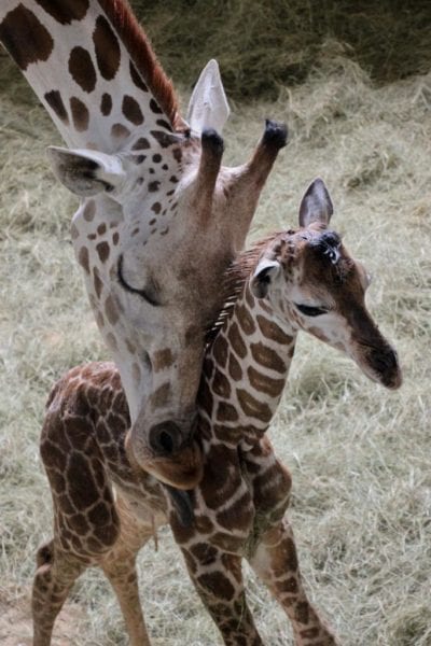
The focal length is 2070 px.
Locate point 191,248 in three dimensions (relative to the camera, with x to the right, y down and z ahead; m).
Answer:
(-0.06, -0.18, 4.93)

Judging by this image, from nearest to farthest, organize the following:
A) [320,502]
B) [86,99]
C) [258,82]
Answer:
[86,99], [320,502], [258,82]

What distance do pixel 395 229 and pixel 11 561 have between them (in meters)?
3.45

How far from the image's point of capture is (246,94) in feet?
42.2

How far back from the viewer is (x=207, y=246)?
4.94 m

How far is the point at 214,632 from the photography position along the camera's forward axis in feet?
22.6

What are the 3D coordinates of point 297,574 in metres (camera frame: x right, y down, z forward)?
(0.22, 0.68, 5.56)

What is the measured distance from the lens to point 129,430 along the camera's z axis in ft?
17.3

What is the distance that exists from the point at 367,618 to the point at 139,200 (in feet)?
7.02

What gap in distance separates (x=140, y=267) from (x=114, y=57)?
2.66ft

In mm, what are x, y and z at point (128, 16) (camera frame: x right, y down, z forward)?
(-235, -829, 5596)

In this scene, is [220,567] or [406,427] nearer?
[220,567]

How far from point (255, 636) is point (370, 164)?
6.11 m

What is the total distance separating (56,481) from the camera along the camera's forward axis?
6041 mm

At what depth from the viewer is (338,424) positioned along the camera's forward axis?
8.35m

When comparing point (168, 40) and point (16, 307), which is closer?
point (16, 307)

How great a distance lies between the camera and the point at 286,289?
4.68m

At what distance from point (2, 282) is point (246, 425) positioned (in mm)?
5540

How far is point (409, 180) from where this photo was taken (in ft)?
36.0

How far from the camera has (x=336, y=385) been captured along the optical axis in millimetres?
8661

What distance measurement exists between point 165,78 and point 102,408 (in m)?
0.97

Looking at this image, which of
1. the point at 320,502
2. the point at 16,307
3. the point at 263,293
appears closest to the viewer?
the point at 263,293

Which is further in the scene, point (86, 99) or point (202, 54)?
point (202, 54)
